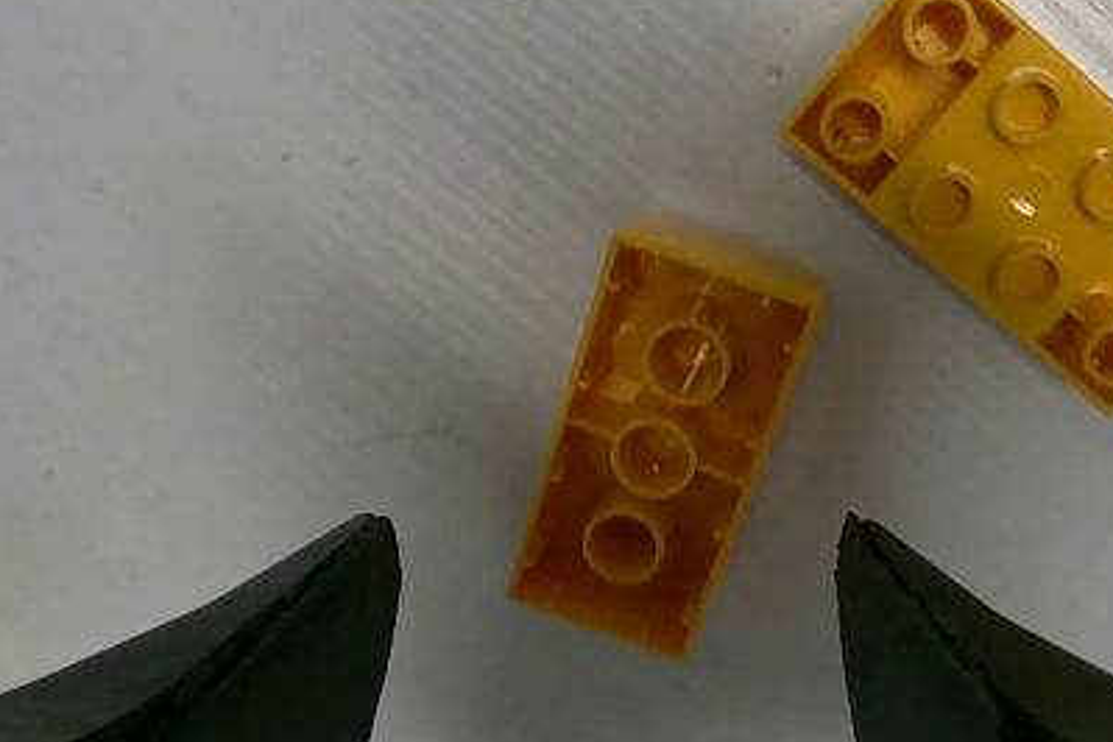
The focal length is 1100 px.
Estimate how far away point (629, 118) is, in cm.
17.1
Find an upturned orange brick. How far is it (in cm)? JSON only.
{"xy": [670, 439], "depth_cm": 16.7}
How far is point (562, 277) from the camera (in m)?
0.18
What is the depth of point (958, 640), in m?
0.10
